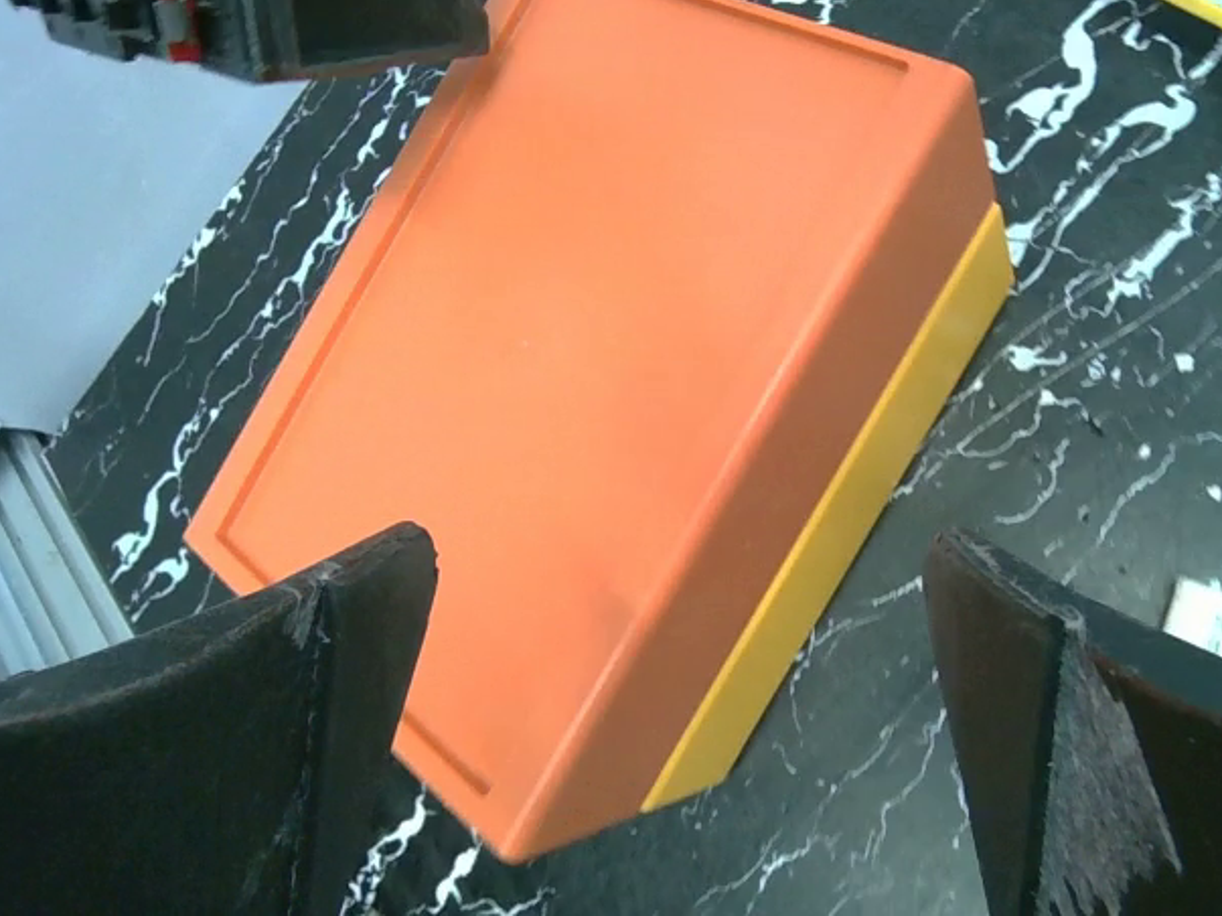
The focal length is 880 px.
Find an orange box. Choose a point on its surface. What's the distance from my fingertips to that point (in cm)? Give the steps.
Where the fingertips would meet: at (672, 543), depth: about 14.9 cm
Orange box: at (655, 309), depth: about 24.0 cm
Forward = object depth - fingertip depth = 24.0 - 14.9 = 9.1 cm
Right of the fingertips: about -0.9 cm
Down from the fingertips: about -5.3 cm
Distance = sqrt(forward^2 + right^2 + down^2) = sqrt(9.1^2 + (-0.9)^2 + (-5.3)^2) = 10.6 cm
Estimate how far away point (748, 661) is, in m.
0.297
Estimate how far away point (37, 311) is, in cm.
54.9
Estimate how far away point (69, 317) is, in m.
0.564
